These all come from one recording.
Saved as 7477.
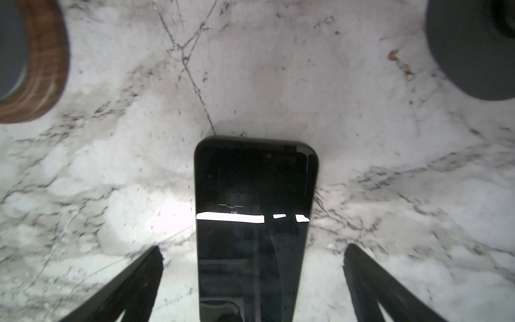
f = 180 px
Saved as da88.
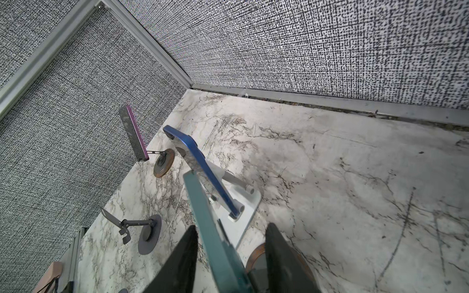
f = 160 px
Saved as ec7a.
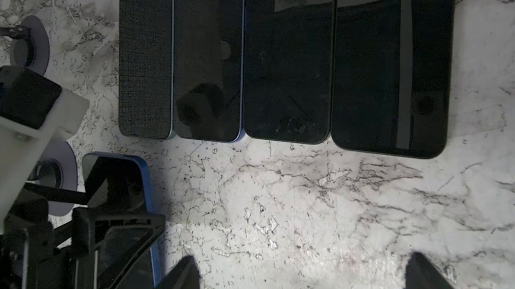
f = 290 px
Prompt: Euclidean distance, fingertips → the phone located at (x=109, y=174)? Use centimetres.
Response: 24.0 centimetres

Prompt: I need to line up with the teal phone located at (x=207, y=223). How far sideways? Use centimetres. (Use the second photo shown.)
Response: 0.8 centimetres left

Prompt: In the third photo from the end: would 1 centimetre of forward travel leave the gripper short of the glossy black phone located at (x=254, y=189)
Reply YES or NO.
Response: YES

